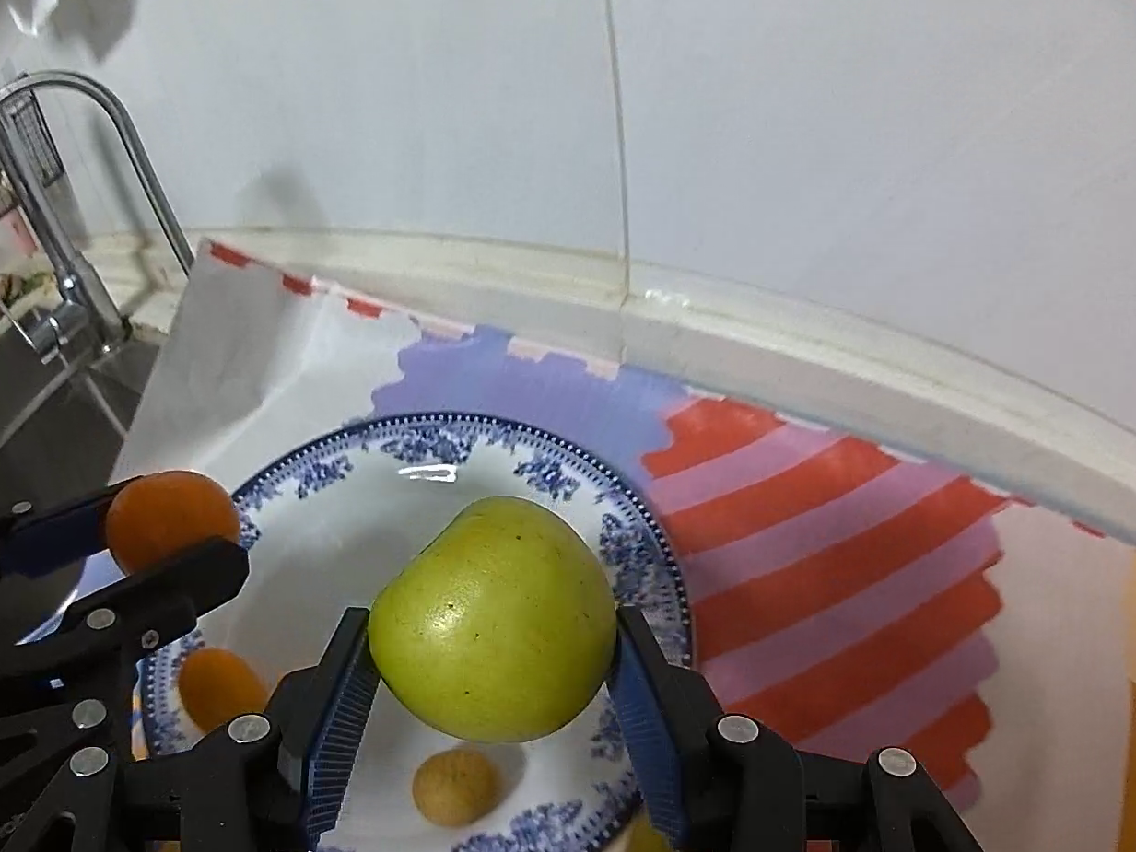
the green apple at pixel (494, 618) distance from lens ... 9.9 centimetres
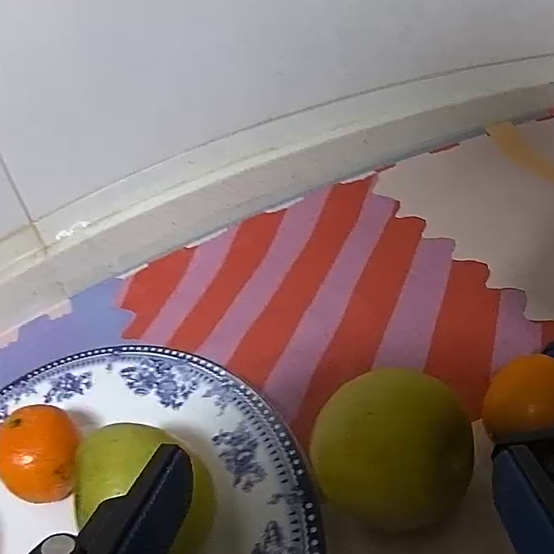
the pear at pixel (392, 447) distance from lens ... 12.1 centimetres
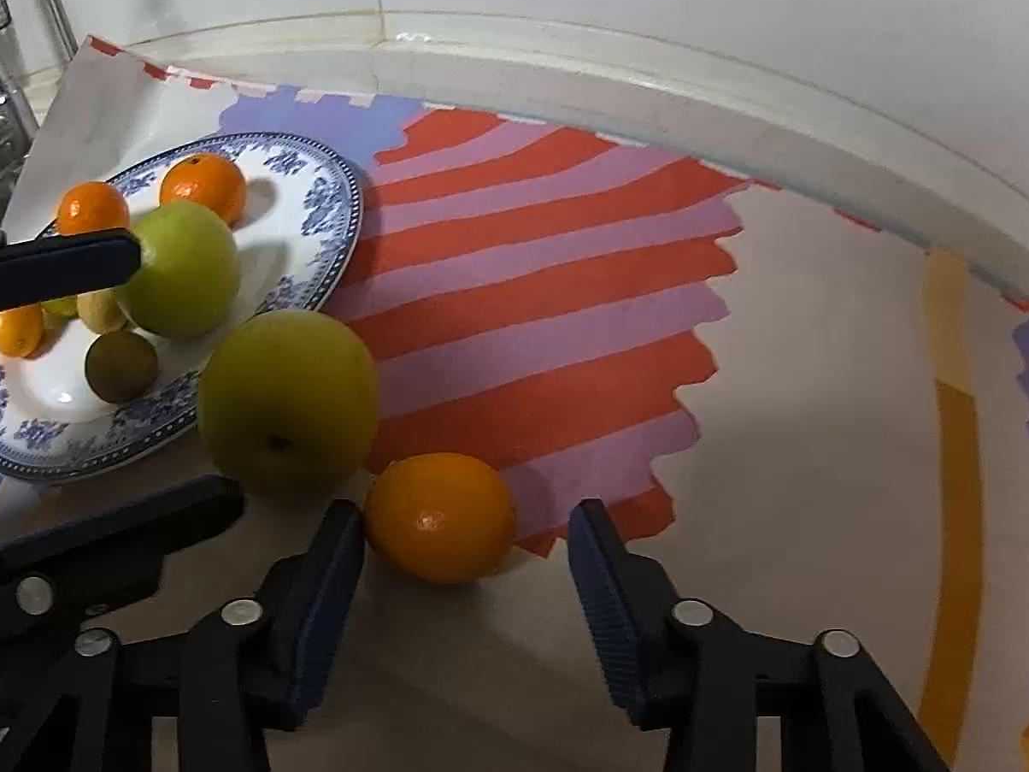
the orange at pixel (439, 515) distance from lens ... 11.0 centimetres
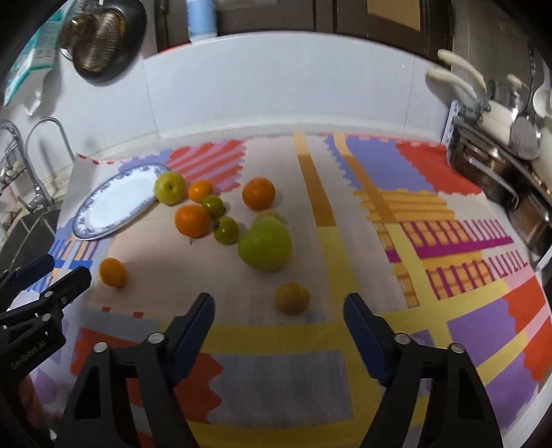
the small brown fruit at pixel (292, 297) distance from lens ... 16.2 centimetres
